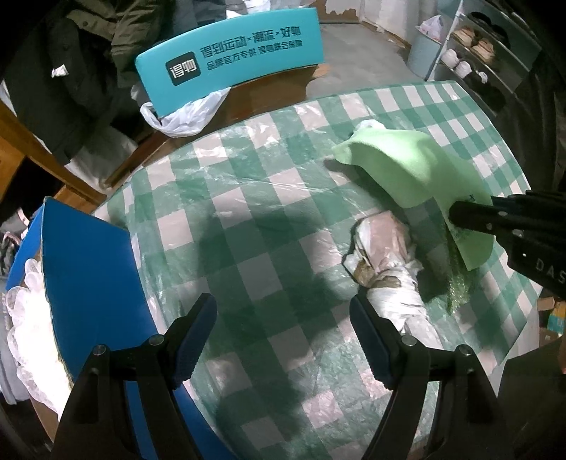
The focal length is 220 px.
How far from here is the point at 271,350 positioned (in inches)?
6.54

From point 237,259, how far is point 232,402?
0.432 ft

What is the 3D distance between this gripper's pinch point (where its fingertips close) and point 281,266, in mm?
58

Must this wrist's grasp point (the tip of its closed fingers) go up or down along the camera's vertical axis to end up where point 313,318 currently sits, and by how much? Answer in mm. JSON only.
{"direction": "down", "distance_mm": 34}

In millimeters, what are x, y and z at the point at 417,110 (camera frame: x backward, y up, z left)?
(-227, 185, -196)

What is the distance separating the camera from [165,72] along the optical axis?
0.239 m

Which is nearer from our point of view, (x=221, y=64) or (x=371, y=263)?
(x=371, y=263)

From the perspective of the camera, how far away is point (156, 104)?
0.909 ft

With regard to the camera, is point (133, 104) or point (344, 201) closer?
point (344, 201)

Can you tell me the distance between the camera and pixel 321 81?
2.399 ft

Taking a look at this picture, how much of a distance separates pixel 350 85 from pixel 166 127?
78.5 centimetres

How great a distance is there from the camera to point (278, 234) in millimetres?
195

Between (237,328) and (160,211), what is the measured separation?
0.134 m

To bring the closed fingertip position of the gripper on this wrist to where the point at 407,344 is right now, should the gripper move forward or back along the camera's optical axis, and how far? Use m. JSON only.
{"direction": "back", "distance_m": 0.065}

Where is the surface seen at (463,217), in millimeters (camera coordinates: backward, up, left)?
(-110, 14, -125)

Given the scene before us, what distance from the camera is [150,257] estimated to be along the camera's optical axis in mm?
174

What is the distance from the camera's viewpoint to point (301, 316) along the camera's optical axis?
17.7 centimetres

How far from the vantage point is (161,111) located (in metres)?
0.292

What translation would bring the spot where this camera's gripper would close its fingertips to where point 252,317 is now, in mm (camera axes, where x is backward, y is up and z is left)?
(-43, -32, 24)

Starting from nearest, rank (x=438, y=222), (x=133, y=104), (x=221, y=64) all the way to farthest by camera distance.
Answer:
(x=438, y=222) < (x=221, y=64) < (x=133, y=104)

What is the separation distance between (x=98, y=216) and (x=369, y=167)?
0.313 meters

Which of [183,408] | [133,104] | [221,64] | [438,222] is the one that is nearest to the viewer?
[183,408]

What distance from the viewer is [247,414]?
0.470 ft

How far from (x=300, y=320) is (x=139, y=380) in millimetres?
145

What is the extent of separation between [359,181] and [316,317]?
0.140m

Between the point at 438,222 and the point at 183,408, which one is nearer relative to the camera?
the point at 183,408

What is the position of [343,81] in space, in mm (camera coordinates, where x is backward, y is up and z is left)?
(-730, 679, -267)
